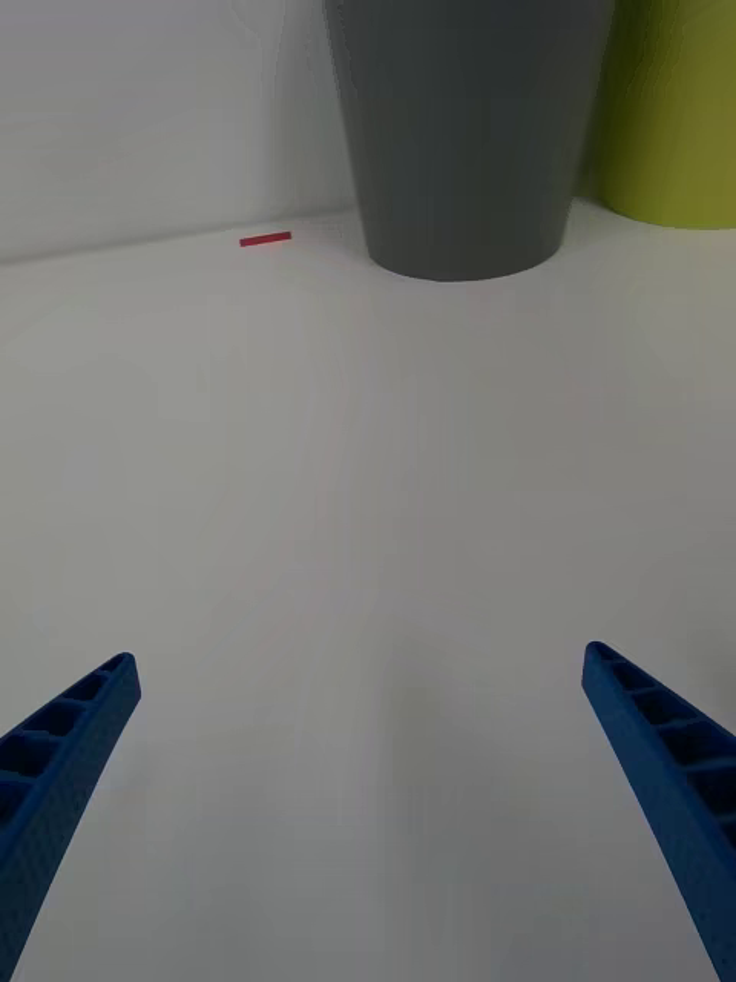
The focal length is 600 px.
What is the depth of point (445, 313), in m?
0.400
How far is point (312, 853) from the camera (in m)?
0.163
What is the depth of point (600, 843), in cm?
15.6
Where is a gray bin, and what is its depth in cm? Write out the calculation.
Position in the image: (453, 138)
Endpoints: (348, 140), (583, 140)
Size in pixels = 583 − 348 = 235 px
Physical size ≈ 15.7 cm
Distance = focal length × physical size / size in pixels = 600 × 15.7 / 235 = 40.1 cm
